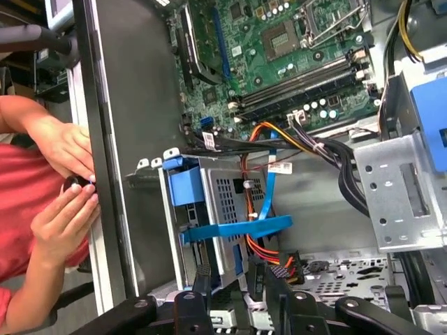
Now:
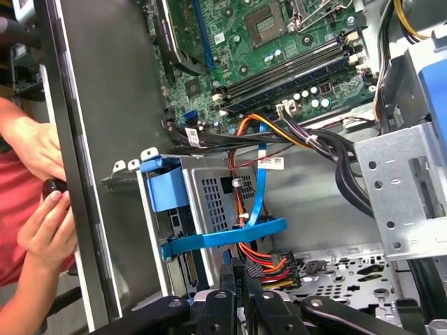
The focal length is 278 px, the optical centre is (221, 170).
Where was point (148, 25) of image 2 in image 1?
[170, 36]
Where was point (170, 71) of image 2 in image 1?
[189, 79]
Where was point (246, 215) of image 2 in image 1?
[255, 214]
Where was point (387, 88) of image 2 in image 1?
[388, 103]
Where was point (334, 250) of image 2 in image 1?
[337, 253]
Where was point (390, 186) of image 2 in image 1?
[383, 188]
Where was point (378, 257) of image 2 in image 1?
[378, 260]
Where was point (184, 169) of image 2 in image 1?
[202, 169]
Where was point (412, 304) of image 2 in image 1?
[397, 290]
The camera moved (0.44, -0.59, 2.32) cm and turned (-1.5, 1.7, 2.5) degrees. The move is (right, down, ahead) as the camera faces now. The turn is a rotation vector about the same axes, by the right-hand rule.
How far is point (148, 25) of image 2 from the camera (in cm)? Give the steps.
Match in image 1: (170, 36)
Lens distortion: small
With the camera's turn undone = (170, 36) rotated by (1.5, -1.7, -2.5) degrees = (155, 29)
Shift in x = 155 - 148 = 7 px, too small to triangulate
Depth ≈ 39.2 cm
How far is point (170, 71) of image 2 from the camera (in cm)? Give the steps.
Match in image 1: (189, 79)
Lens distortion: small
With the camera's turn undone = (189, 79) rotated by (1.5, -1.7, -2.5) degrees = (176, 72)
Shift in x = 176 - 170 = 6 px, too small to triangulate
Depth ≈ 36.9 cm
